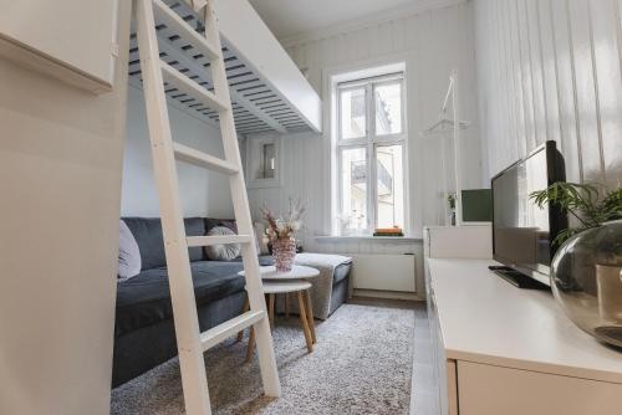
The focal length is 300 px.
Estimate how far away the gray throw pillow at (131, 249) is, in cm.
198.7
